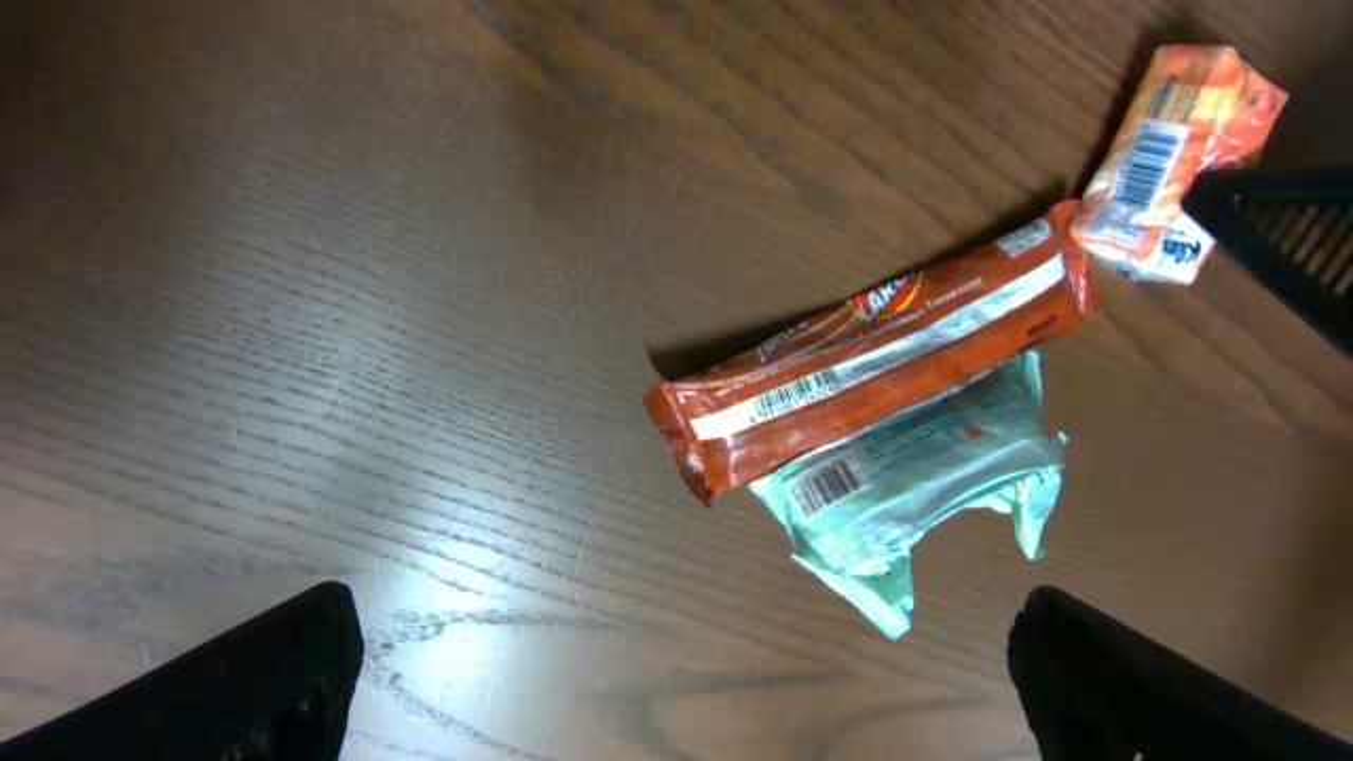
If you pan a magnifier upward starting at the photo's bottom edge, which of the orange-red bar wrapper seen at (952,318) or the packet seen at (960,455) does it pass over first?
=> The packet.
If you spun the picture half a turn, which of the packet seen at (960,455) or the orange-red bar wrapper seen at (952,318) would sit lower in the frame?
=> The orange-red bar wrapper.
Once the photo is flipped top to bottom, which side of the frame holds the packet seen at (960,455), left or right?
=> Right.
